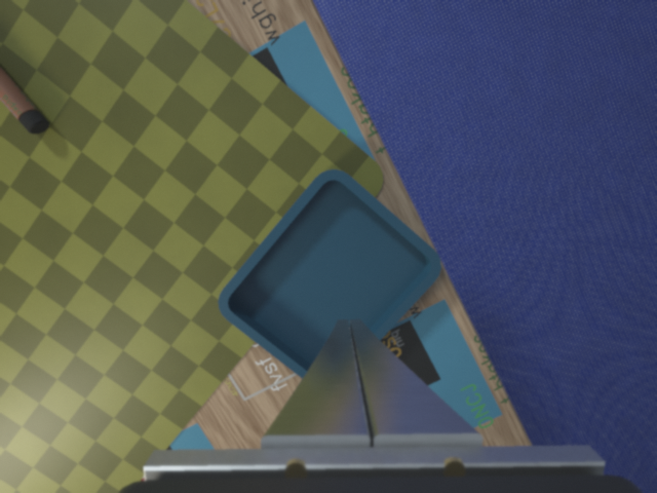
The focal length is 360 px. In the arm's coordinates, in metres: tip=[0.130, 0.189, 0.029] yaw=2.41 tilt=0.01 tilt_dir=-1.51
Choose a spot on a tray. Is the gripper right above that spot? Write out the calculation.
Tray: pixel (327, 272)
Going straight down, the gripper lands at: (340, 275)
Gap right in the image ≈ -0.010 m
Gap up in the image ≈ 0.002 m
Image right, in the arm's axes = (cos(yaw), sin(yaw)) = (cos(2.41), sin(2.41)) = (-0.744, 0.668)
Image up, in the arm's axes = (-sin(yaw), cos(yaw)) = (-0.668, -0.744)
Move = gap right * image right + gap up * image up = -0.010 * (-0.744, 0.668) + 0.002 * (-0.668, -0.744) = (0.006, -0.008) m
Goal = tip + move = (0.130, 0.189) + (0.006, -0.008) = (0.136, 0.181) m
Length of the move = sqrt(0.006^2 + (-0.008)^2) = 0.010 m
Lined up (within 0.02 m)? 0.010 < 0.02, so yes
